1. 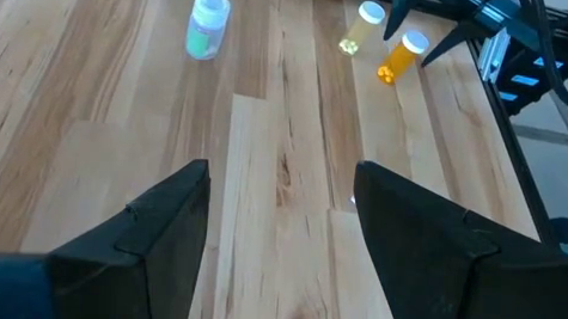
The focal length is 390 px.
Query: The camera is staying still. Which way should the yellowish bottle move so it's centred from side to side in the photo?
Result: left
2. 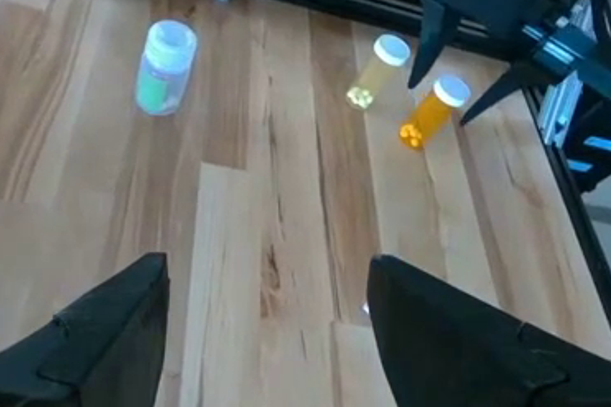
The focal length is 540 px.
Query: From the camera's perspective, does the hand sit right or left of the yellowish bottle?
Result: left
